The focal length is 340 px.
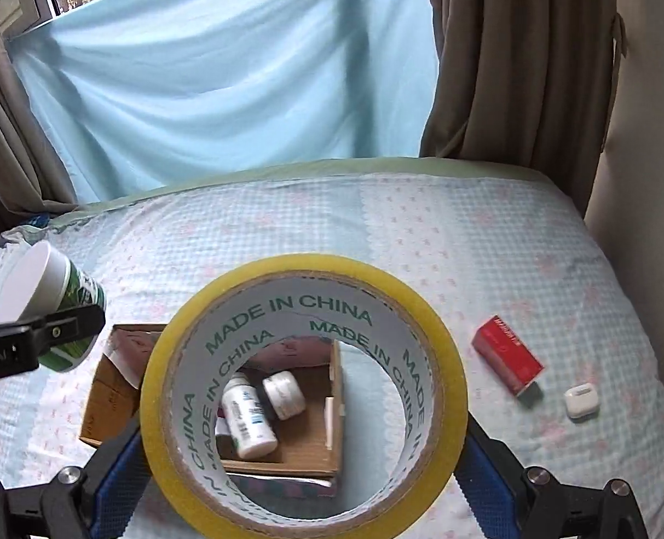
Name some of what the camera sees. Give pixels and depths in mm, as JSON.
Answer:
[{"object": "white earbud case", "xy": [581, 400], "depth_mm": 340}, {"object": "red carton", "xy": [508, 359], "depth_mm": 381}, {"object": "yellow tape roll", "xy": [302, 267], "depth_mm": 111}, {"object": "open cardboard box", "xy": [336, 418], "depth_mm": 302}, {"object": "checked bedspread", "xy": [520, 243], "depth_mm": 557}]

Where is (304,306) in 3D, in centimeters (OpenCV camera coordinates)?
(-1.0, 1.3, 12.0)

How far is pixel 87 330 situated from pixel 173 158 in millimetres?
1008

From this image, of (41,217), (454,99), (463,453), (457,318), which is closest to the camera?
(463,453)

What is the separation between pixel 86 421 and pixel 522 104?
3.413 feet

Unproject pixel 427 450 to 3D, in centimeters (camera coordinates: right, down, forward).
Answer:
(2.8, 4.9, 8.1)

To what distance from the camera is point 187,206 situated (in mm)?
728

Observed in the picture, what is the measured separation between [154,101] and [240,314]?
1.045 metres

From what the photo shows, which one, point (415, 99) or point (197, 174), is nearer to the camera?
point (415, 99)

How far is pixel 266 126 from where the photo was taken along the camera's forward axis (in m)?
0.940

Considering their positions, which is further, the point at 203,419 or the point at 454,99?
the point at 454,99

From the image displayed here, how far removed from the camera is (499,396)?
0.385 metres

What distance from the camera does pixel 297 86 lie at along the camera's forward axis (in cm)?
85.3

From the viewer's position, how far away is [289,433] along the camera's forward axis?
0.377 meters

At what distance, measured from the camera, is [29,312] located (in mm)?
127

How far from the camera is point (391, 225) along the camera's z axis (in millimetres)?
614

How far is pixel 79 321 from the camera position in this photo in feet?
0.503

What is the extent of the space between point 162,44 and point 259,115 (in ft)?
1.248
